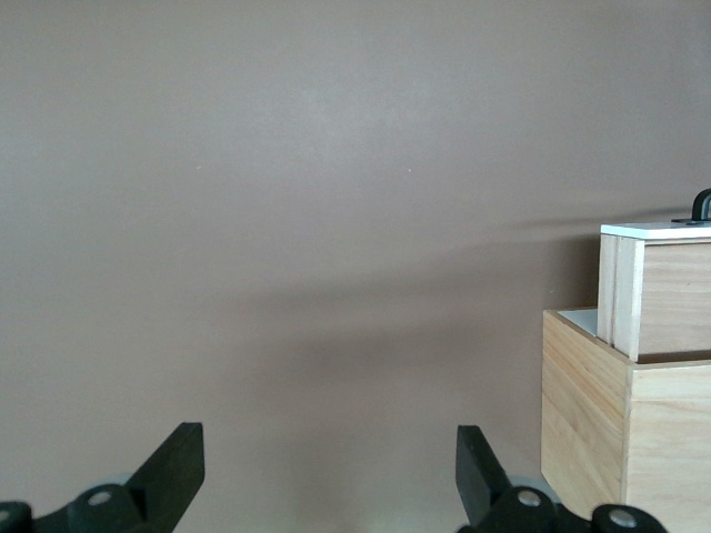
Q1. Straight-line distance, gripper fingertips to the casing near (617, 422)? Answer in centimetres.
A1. 39.3

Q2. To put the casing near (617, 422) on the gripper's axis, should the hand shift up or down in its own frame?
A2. down

